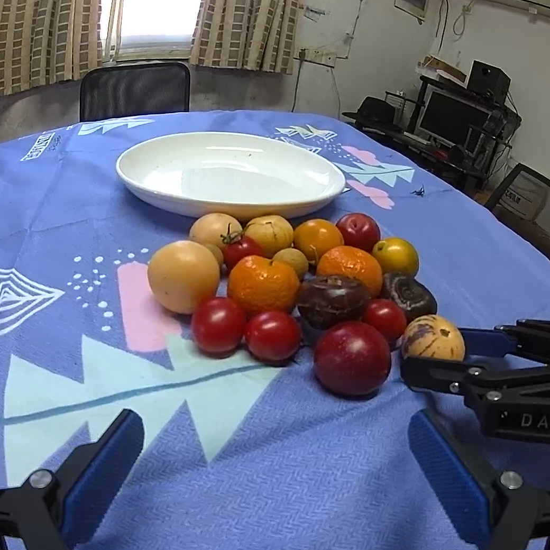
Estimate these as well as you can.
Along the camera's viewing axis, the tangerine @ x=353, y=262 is 21.0 cm out.
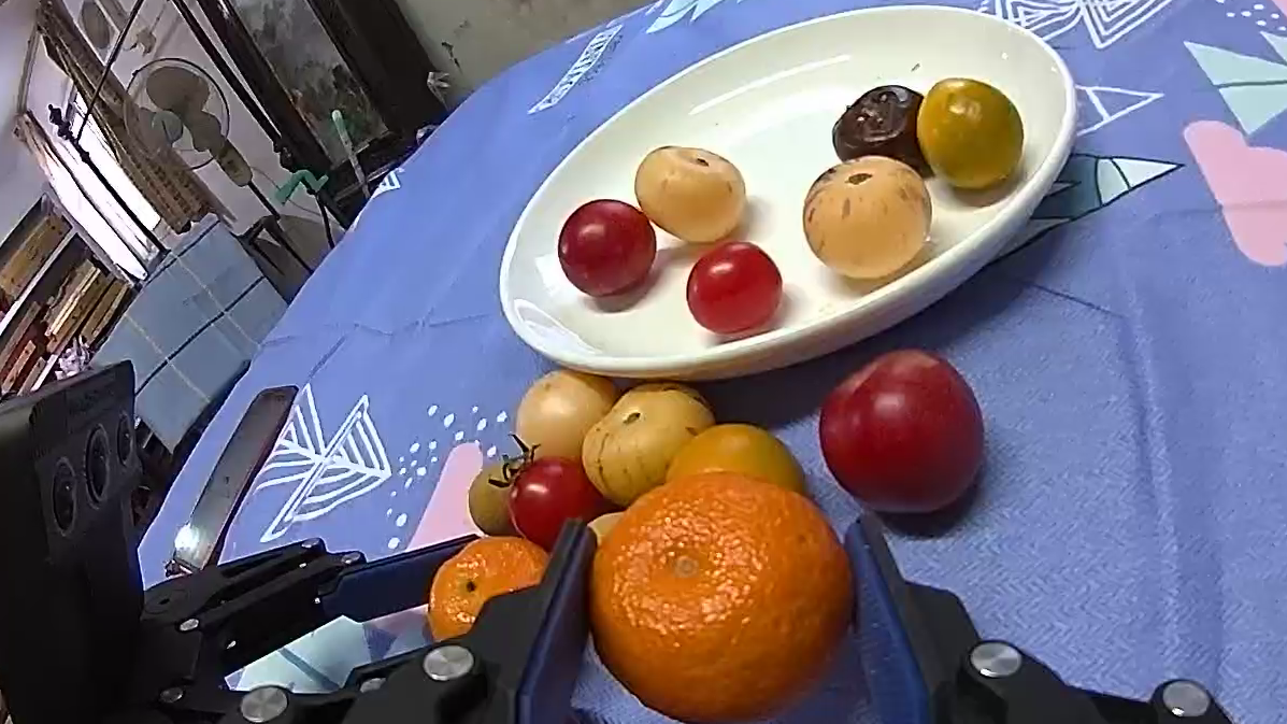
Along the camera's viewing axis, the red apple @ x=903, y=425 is 14.4 cm out.
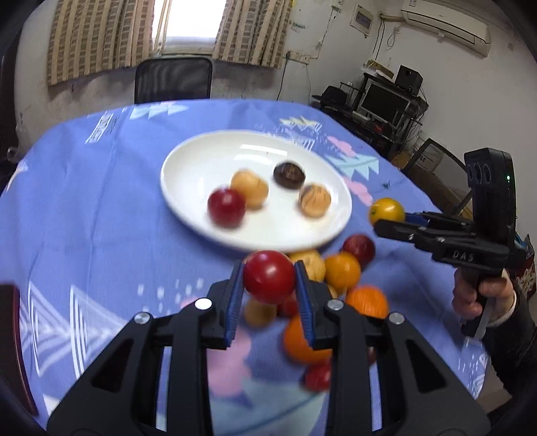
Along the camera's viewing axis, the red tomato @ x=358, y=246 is 21.2 cm out.
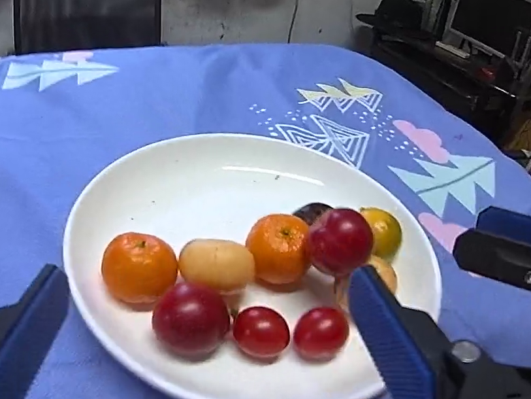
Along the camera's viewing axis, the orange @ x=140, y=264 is 21.8 cm out.
